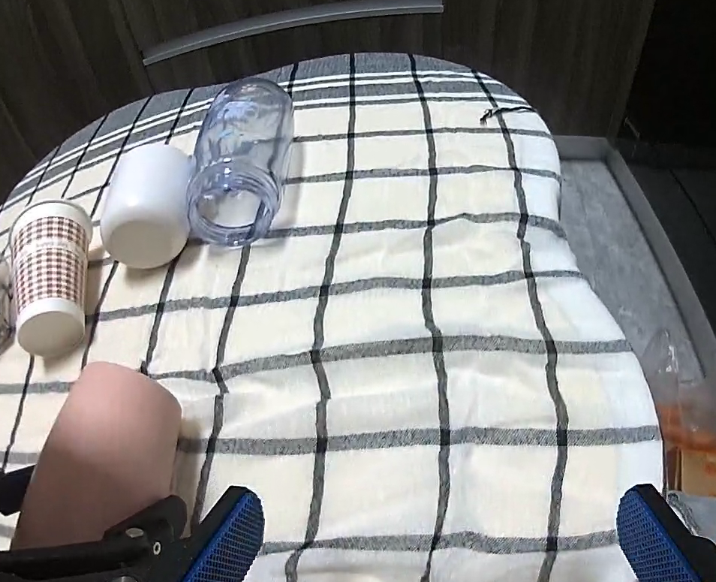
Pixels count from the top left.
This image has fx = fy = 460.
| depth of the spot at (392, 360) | 23.3cm |
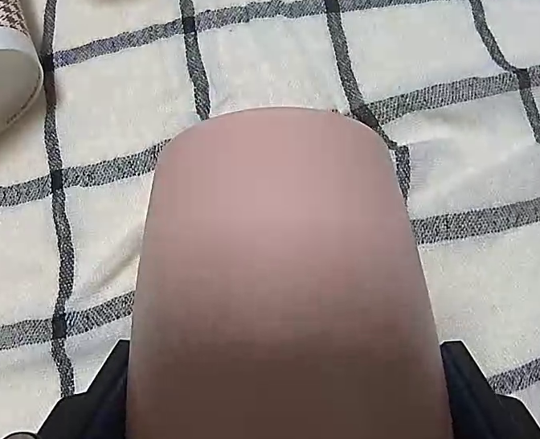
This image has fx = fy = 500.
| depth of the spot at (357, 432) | 7.5cm |
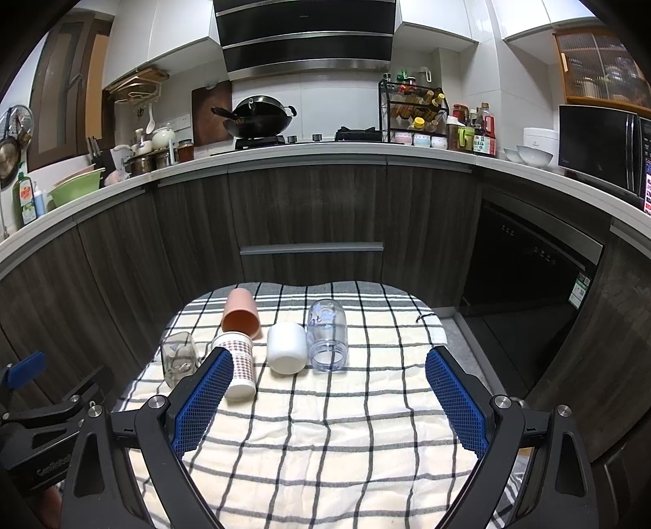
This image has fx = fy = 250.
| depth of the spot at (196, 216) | 90.5cm |
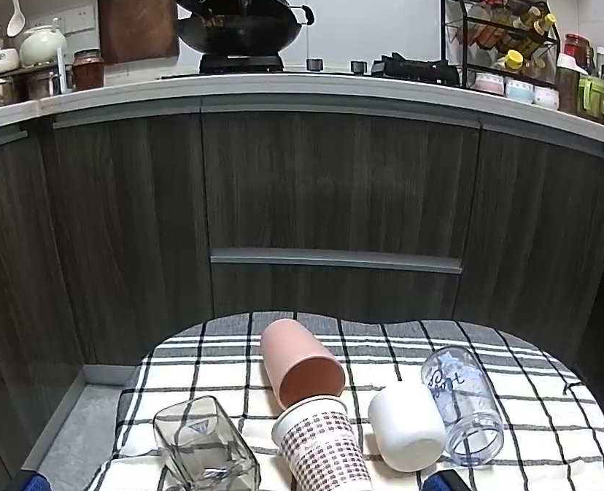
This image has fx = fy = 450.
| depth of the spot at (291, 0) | 130.6cm |
